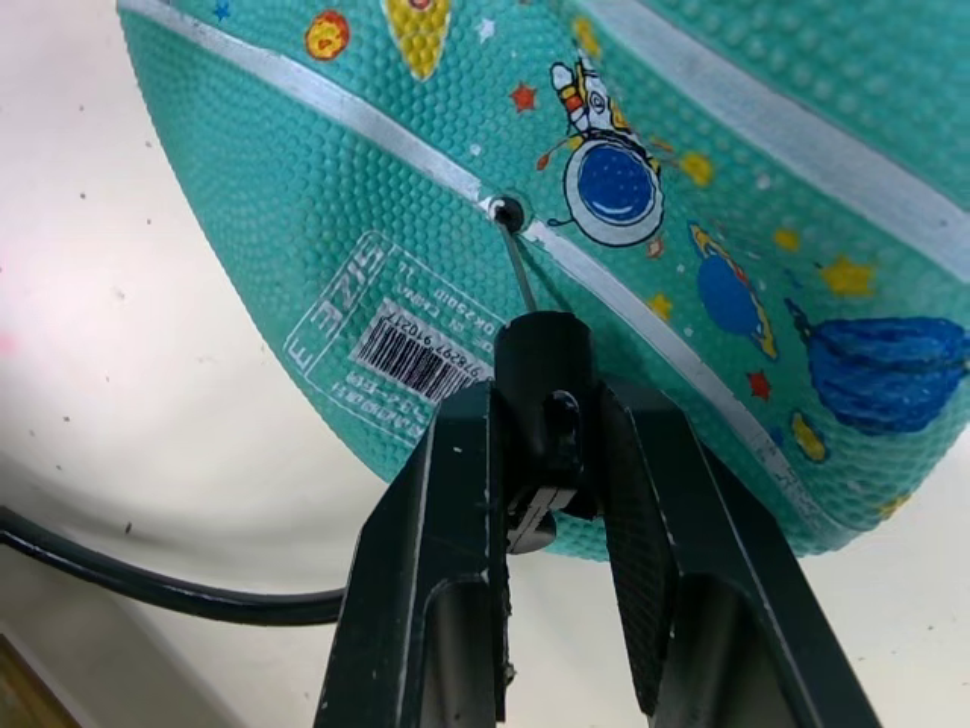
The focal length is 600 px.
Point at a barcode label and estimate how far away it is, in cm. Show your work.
Location: (399, 345)
Edge pixels: (406, 387), (439, 332)
Size in the image = √((439 − 406)² + (387 − 332)²) = 64 px
True size ≈ 1.4 cm
Distance from the camera = focal length × true size ÷ size in the image = 600 × 1.4 ÷ 64 = 13.1 cm
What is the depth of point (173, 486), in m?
0.178
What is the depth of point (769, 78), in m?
0.063
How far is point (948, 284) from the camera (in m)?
0.064
